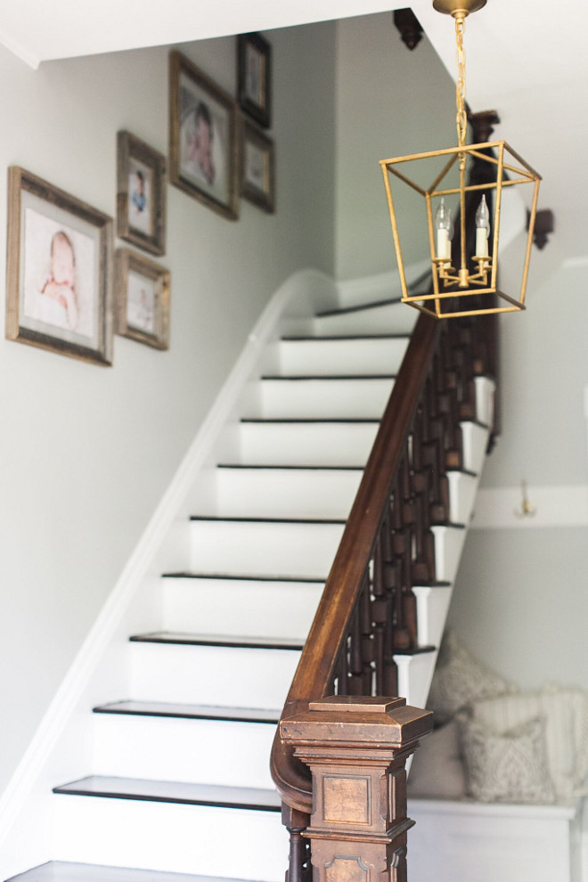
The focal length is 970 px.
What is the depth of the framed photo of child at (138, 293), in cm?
335.2
